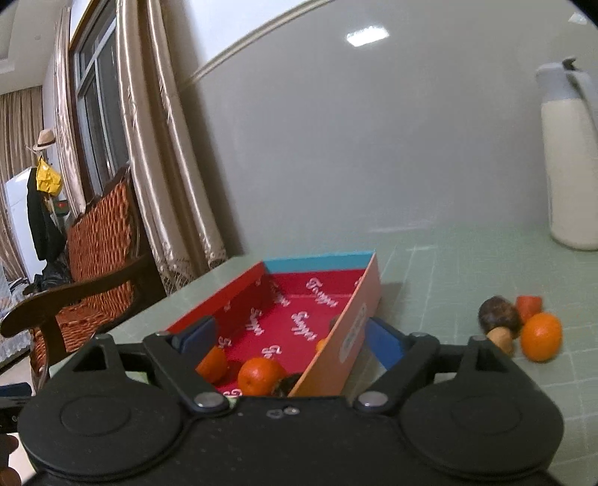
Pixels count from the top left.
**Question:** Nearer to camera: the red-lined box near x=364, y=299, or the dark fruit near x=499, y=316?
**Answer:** Should be the dark fruit.

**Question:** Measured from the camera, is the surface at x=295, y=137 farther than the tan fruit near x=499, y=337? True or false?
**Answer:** True

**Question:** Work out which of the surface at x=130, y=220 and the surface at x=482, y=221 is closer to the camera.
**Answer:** Closer: the surface at x=482, y=221

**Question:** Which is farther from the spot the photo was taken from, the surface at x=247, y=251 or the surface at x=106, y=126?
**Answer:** My answer is the surface at x=106, y=126.

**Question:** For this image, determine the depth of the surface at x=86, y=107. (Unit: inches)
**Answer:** Approximately 56.8 inches.

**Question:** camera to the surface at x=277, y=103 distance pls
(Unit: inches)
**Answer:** Around 22.1 inches.

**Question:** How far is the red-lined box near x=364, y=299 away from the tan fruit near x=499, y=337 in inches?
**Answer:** They're about 5.2 inches apart.

